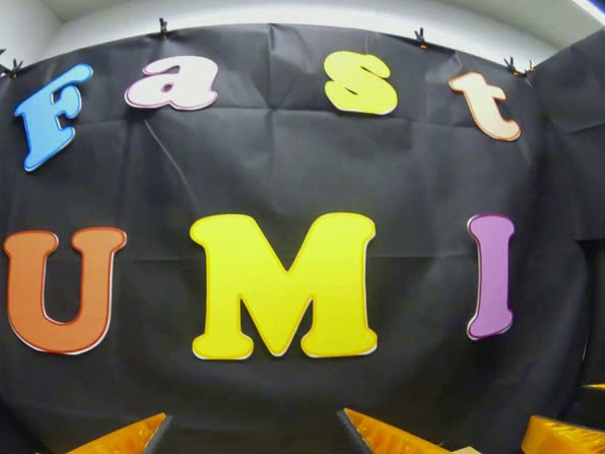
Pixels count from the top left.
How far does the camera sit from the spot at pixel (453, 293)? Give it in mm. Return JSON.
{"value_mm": 595}
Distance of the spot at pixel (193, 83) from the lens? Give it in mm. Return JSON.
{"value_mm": 639}
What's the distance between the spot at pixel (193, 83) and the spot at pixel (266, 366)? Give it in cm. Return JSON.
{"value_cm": 68.7}
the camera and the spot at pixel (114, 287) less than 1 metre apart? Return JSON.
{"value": true}
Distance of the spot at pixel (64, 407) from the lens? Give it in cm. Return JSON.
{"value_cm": 41.0}
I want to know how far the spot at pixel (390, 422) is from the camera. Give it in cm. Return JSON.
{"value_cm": 50.8}
